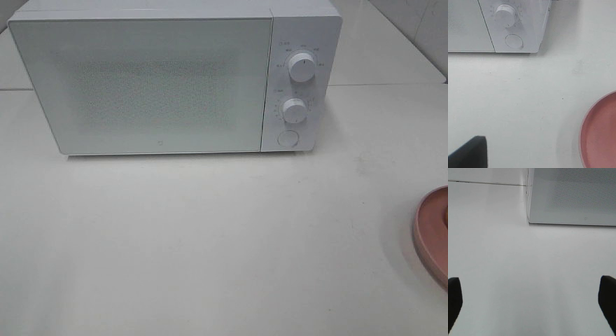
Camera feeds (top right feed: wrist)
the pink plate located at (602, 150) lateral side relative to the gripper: right
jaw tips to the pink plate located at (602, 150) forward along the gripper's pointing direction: 22.1 cm
